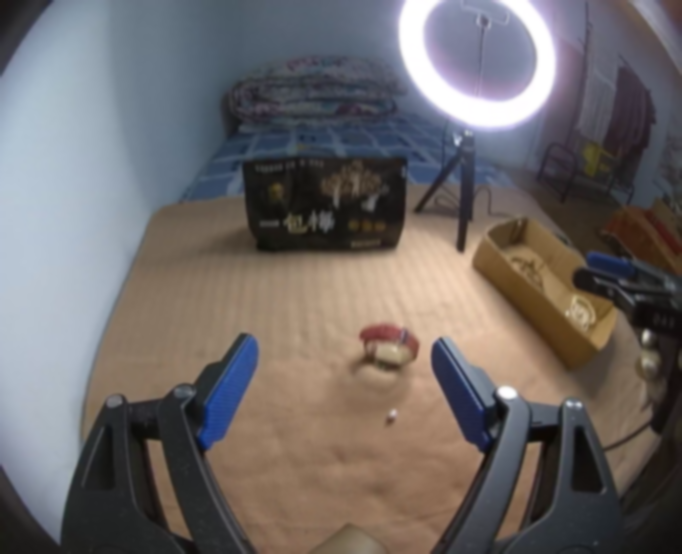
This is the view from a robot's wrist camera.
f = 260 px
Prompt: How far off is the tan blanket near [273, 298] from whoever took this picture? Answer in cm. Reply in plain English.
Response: It's 33.6 centimeters away.

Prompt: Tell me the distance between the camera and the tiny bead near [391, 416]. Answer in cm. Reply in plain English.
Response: Depth: 23.0 centimeters.

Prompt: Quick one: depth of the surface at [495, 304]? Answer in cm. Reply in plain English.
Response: Estimated at 33.4 centimeters.

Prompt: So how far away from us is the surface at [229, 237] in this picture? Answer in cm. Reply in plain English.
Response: Close to 42.8 centimeters.

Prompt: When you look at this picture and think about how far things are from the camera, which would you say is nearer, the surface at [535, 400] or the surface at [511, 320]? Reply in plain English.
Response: The surface at [535, 400], by the look of it.

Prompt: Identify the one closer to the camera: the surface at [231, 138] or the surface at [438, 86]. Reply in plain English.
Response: The surface at [438, 86] sits closer.

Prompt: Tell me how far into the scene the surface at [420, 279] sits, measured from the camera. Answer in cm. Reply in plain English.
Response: 36.8 centimeters.

